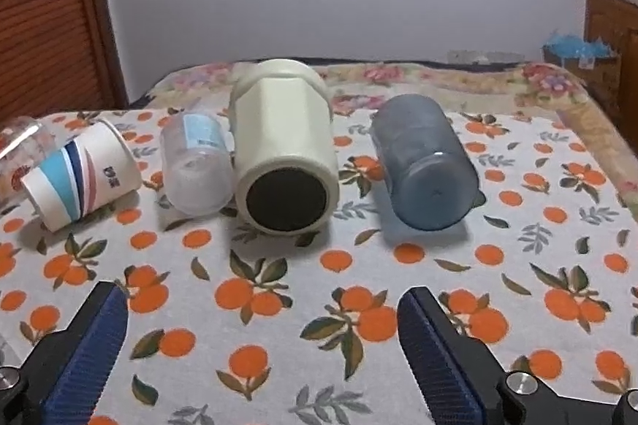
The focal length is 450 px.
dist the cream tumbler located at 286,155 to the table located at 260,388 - 140 mm
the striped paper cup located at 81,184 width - 59 mm
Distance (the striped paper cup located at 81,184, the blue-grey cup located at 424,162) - 250 mm
